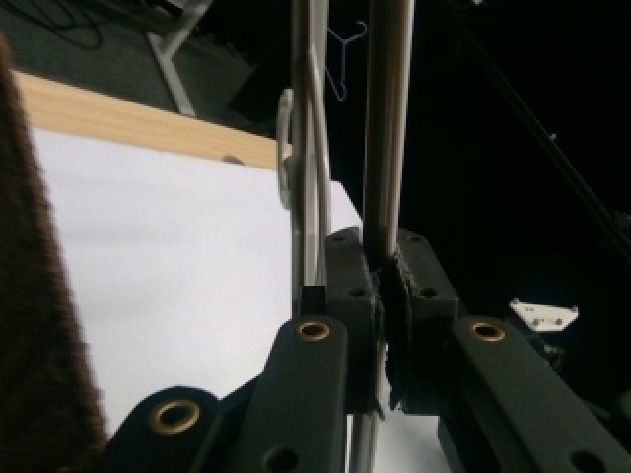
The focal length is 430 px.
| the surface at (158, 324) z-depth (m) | 0.381 |
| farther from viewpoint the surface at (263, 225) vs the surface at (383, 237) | surface at (263, 225) |
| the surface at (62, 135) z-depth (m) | 0.418 |
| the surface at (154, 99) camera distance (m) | 1.686 |
